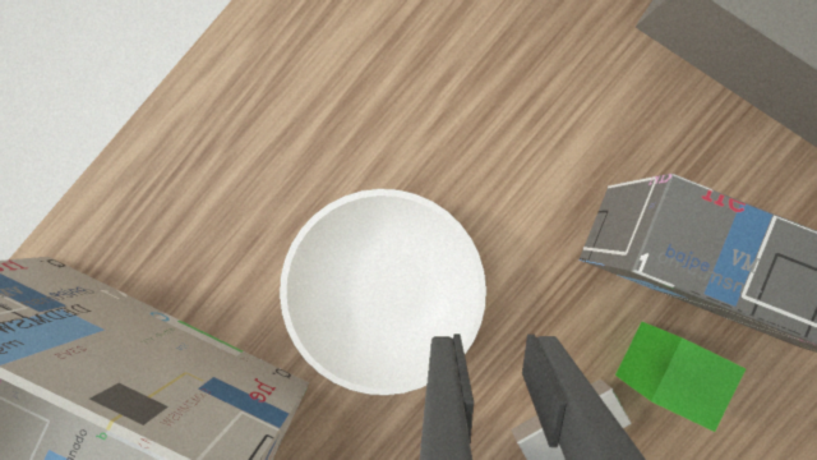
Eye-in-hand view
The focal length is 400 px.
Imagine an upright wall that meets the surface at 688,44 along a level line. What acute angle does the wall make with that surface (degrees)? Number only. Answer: 0
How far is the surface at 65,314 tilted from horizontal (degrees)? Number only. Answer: 90
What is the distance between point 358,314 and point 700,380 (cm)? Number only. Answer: 16.5
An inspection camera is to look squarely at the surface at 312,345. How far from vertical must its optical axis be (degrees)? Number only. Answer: 61
